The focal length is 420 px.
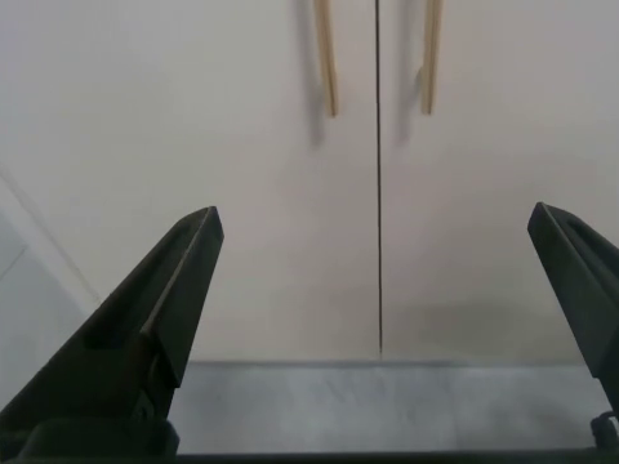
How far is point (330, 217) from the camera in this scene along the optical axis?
18.22 inches

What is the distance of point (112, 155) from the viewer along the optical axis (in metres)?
0.429

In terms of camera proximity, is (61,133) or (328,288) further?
(328,288)

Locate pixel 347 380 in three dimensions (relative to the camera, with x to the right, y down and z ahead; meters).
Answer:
(0.075, 0.293, 0.820)

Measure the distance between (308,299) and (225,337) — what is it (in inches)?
6.83

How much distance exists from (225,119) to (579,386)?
0.775 m

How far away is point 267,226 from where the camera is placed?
0.482m

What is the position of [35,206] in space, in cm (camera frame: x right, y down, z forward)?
(-30.3, -2.8, 49.2)

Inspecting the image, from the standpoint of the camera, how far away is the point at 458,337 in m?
0.621

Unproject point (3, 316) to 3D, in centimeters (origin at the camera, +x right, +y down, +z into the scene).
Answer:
(-36.2, 10.0, 52.7)

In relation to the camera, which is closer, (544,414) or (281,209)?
(281,209)

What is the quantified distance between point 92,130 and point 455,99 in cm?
33.2

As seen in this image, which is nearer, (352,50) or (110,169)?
(352,50)

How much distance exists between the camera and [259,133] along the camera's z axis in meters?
0.393

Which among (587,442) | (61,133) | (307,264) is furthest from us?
(587,442)

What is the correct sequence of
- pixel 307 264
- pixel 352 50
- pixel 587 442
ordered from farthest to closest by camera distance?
pixel 587 442 → pixel 307 264 → pixel 352 50

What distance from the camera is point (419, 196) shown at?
1.408 feet

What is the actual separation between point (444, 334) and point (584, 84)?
1.322ft

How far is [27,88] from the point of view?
384 mm

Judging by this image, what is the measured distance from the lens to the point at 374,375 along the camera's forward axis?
0.821 metres

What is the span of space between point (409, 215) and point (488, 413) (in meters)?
0.489

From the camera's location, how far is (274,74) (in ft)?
1.148

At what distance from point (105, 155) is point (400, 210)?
0.301 metres
